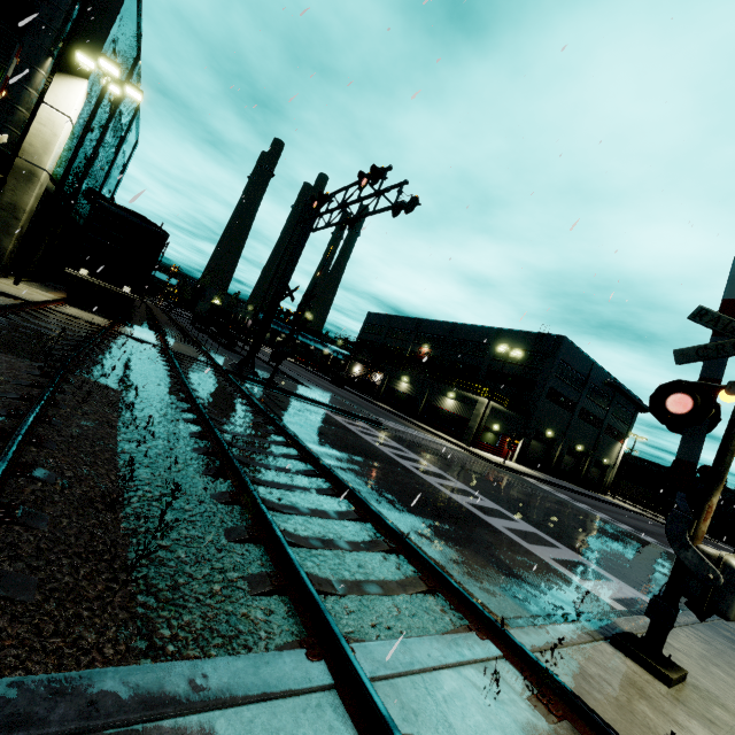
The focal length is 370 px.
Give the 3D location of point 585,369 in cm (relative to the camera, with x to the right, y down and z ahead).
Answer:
(2609, 21, 4406)

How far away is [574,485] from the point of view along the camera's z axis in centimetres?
4734

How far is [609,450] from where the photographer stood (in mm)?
51625

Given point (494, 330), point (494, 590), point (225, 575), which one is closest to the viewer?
point (225, 575)

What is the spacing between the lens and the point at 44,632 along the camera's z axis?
217 cm

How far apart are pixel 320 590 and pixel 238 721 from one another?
154 cm

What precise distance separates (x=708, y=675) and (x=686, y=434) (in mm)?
3486

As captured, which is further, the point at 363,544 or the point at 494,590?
the point at 494,590

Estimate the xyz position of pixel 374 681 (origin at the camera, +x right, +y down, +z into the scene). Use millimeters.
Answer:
(55, 2315, 2709)

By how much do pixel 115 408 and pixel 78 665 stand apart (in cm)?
561

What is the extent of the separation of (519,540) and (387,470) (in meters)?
3.99

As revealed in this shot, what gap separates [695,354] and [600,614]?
475cm

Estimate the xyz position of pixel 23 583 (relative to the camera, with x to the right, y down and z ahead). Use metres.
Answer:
(-2.23, 1.40, 2.38)

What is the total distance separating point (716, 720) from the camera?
13.7 feet

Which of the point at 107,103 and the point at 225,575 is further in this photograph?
the point at 107,103

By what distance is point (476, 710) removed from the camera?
284cm

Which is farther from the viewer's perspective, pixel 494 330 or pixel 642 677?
pixel 494 330

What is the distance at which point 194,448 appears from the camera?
5953 mm

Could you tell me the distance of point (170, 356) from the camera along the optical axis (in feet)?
43.6

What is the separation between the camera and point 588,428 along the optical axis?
1863 inches

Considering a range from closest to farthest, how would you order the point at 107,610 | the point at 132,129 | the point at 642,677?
the point at 107,610 < the point at 642,677 < the point at 132,129

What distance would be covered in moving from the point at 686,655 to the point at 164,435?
355 inches

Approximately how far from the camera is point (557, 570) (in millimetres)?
8352
